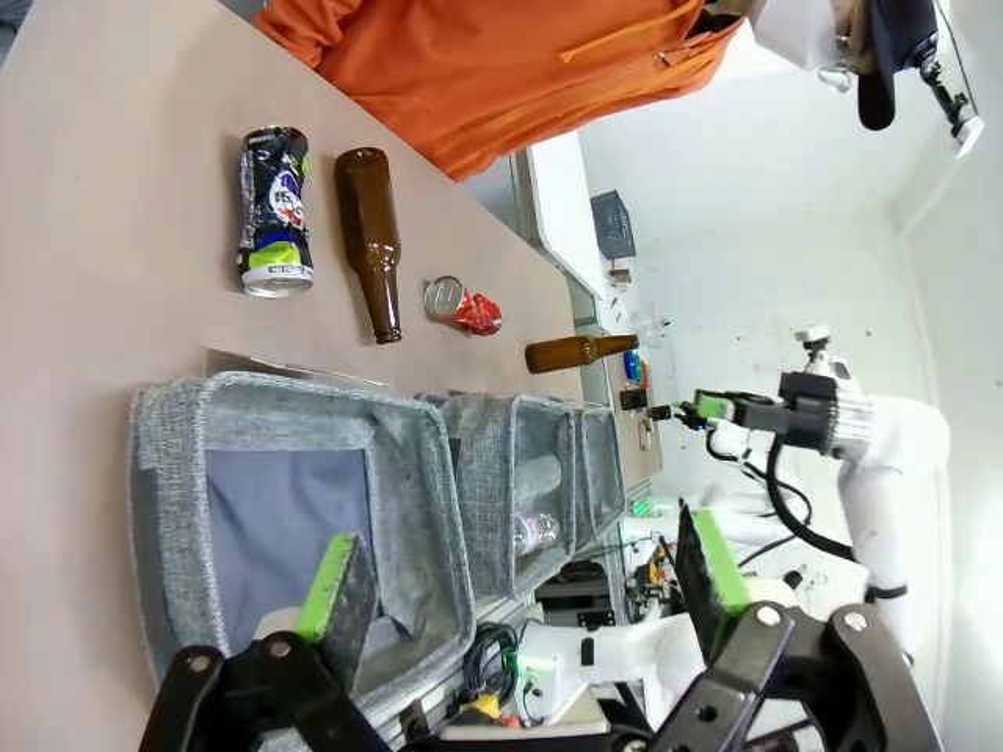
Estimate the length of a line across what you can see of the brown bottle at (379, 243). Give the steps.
True size ~ 5.4 cm
Edges: (345, 249), (399, 241)
Size in the image = sqrt((399 - 345)**2 + (249 - 241)**2) = 55 px
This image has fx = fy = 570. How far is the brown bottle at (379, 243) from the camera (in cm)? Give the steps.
Depth = focal length * true size / size in the image = 570 * 5.4 / 55 = 56.0 cm
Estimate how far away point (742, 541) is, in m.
2.00
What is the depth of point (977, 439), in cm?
238.9
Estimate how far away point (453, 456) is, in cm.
57.4
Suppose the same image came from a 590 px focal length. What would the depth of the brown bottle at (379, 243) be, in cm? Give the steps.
Depth = focal length * true size / size in the image = 590 * 5.4 / 55 = 57.9 cm
